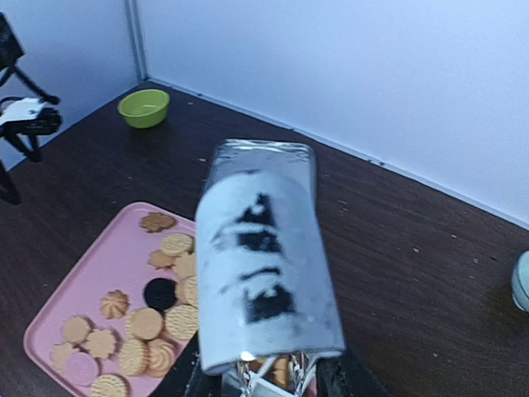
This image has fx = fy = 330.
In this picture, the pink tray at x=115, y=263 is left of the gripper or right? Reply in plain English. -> Left, as far as I can tell.
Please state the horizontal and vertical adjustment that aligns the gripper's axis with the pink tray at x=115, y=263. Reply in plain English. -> It's 221 mm left and 219 mm down.
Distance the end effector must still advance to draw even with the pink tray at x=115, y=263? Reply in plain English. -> 273 mm more.
